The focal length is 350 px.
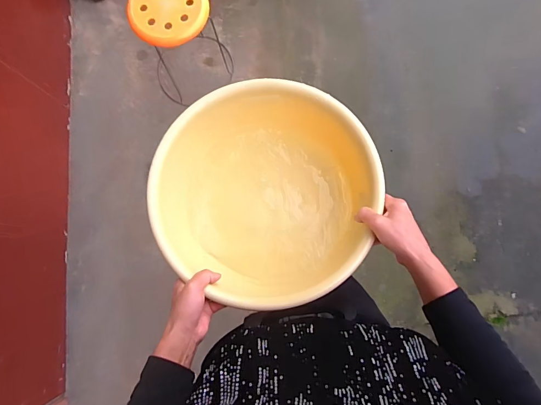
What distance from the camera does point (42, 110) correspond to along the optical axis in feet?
4.231

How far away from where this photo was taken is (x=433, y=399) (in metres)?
0.273

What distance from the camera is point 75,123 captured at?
1.431 m

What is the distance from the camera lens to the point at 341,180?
0.627 meters

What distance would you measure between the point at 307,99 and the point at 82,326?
1266 mm

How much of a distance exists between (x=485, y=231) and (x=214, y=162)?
130.9 centimetres

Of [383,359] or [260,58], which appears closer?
[383,359]

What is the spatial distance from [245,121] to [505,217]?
1.353 metres

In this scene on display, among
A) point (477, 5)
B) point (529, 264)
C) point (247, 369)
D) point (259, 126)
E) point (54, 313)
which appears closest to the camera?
point (247, 369)

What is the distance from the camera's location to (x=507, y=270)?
4.765 ft

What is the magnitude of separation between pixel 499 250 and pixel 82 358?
5.603ft

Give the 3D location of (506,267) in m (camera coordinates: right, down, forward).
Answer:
(0.973, 0.268, 1.453)

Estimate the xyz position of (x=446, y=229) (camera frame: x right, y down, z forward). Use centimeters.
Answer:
(74.3, 11.2, 149.0)

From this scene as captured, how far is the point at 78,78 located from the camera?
4.852ft

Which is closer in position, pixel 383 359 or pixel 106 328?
pixel 383 359

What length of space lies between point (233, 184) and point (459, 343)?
1.427ft

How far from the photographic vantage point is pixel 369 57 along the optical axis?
4.858 feet

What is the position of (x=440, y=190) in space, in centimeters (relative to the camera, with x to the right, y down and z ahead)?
(71.8, -5.3, 149.0)

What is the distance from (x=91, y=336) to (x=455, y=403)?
1.398 metres

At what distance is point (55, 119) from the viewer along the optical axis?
1.355 m

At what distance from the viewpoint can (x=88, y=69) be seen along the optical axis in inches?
58.86

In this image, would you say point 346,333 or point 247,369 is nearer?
point 247,369

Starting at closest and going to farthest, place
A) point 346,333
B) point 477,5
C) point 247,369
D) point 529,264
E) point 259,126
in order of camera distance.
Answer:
point 247,369 → point 346,333 → point 259,126 → point 529,264 → point 477,5
